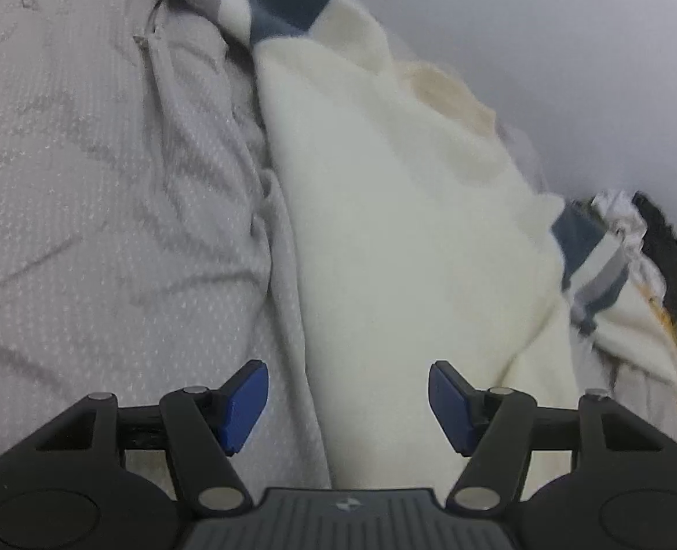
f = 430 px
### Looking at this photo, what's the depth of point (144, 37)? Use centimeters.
32 cm

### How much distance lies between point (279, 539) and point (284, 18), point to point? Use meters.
0.50 m

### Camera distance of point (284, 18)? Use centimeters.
42 cm

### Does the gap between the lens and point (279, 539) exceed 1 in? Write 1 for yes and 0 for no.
1

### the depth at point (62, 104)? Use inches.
10 in

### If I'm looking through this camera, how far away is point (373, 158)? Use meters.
0.43 m

